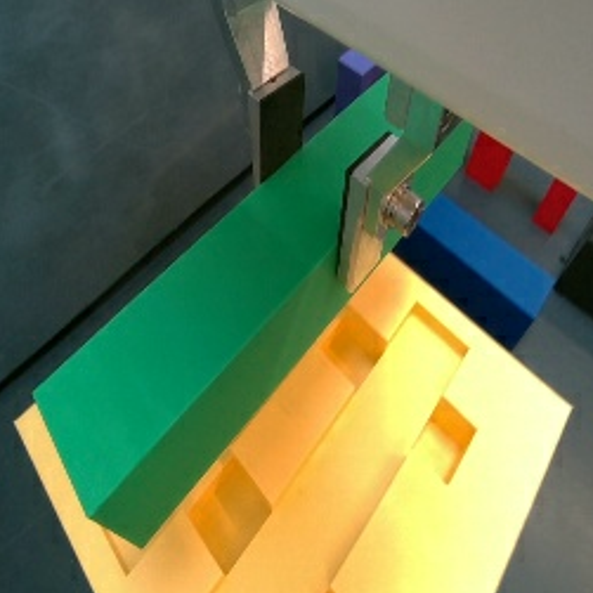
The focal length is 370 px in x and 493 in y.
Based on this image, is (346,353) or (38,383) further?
(38,383)

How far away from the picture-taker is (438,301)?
0.817 feet

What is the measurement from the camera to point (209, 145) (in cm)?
35.5

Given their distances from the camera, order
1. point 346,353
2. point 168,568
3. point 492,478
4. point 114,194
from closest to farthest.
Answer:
point 168,568 → point 492,478 → point 346,353 → point 114,194

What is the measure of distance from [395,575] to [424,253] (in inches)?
7.75

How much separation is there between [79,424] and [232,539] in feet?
0.438

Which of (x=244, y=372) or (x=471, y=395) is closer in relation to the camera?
(x=244, y=372)

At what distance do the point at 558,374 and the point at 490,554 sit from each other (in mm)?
156

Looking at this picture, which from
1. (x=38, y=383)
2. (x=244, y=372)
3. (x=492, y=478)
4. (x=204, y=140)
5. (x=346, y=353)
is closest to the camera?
(x=244, y=372)

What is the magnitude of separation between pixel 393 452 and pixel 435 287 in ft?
0.480

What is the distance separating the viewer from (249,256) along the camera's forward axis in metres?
0.126

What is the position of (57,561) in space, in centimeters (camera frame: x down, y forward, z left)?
(12.4, 22.6, 14.9)

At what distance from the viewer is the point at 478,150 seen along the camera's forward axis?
1.197ft

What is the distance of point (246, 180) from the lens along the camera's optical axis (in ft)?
1.246

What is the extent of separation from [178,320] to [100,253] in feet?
0.763

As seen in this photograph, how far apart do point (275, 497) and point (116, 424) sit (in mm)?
114

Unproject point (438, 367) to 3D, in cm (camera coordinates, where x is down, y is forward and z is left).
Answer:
(3.4, 23.8, -9.1)

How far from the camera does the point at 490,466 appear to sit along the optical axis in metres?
0.201

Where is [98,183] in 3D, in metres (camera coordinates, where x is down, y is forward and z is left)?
(-0.071, 0.302, 0.164)

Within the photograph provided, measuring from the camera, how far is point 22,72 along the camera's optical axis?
27.2 cm

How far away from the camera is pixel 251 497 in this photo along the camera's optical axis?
21.6 cm

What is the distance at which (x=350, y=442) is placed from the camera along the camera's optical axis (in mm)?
216

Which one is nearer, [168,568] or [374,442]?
[168,568]
